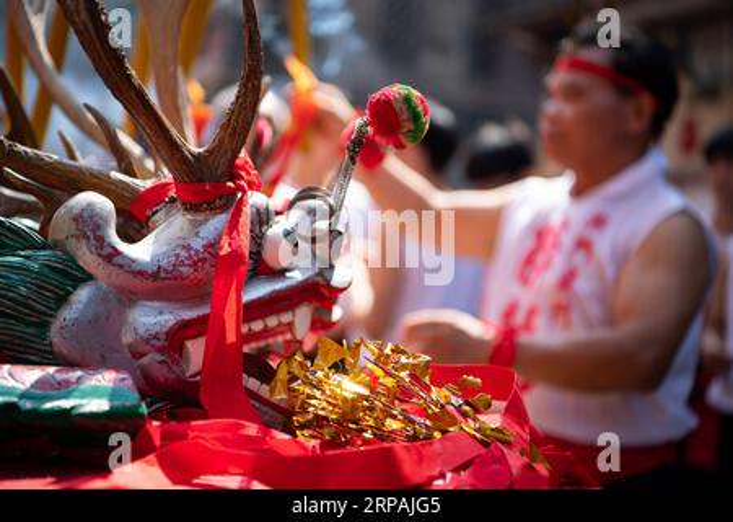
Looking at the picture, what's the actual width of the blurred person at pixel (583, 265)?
Maybe 0.57m.
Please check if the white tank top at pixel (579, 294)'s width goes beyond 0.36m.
yes
